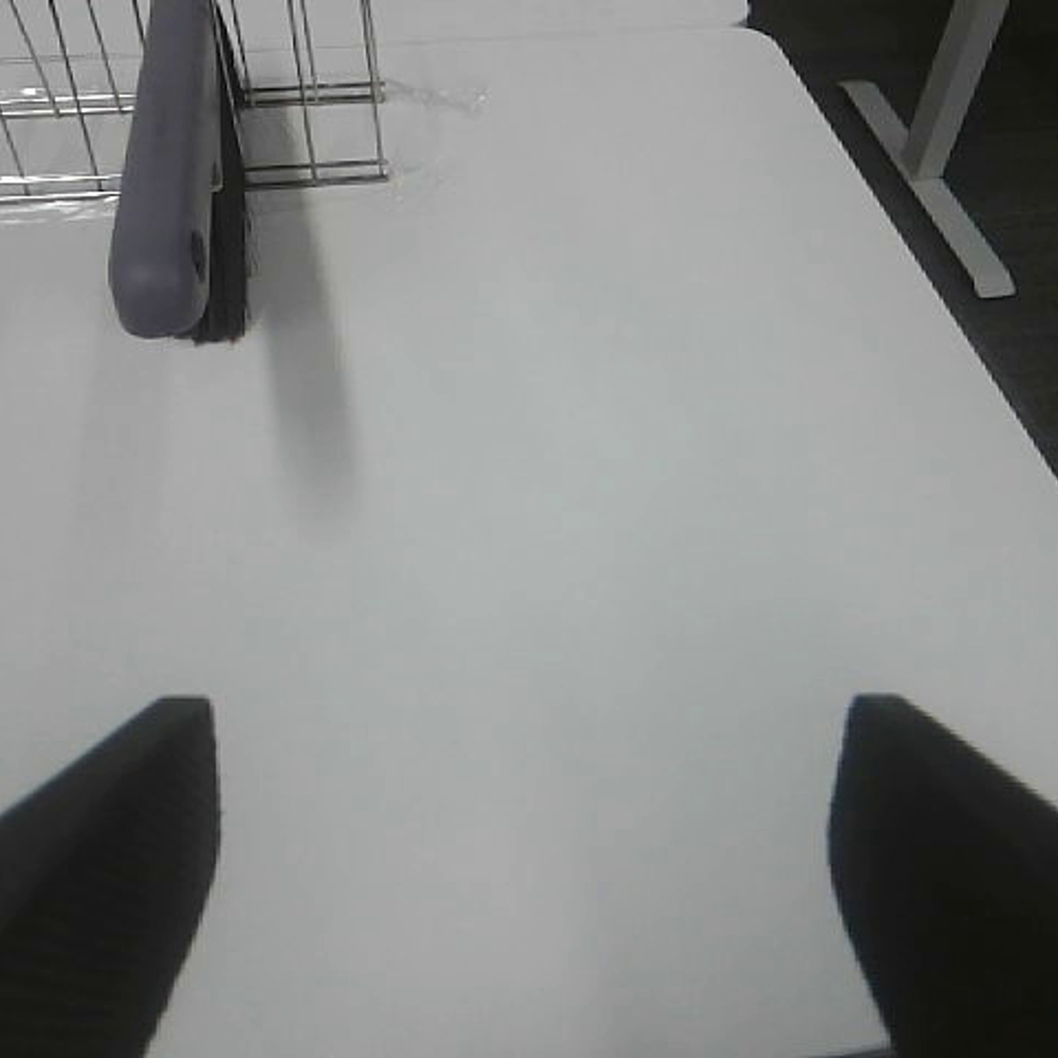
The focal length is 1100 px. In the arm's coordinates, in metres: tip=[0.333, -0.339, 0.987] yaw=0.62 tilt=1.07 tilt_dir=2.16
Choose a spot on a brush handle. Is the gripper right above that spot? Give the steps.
Brush handle: pixel (170, 166)
Where the gripper would land: below the picture
Gap right in the picture ≈ -0.108 m
Gap up in the picture ≈ 0.269 m
Picture right, in the arm's axes = (cos(yaw), sin(yaw)) = (cos(0.62), sin(0.62)) = (0.814, 0.581)
Picture up, in the arm's axes = (-sin(yaw), cos(yaw)) = (-0.581, 0.814)
Move = gap right × picture right + gap up × picture up = -0.108 × (0.814, 0.581) + 0.269 × (-0.581, 0.814) = (-0.244, 0.156) m
Target = tip + move = (0.333, -0.339) + (-0.244, 0.156) = (0.089, -0.183) m
Distance to move = √((-0.244)² + 0.156²) = 0.290 m
Lined up (within 0.02 m)? 0.290 ≥ 0.02, so no
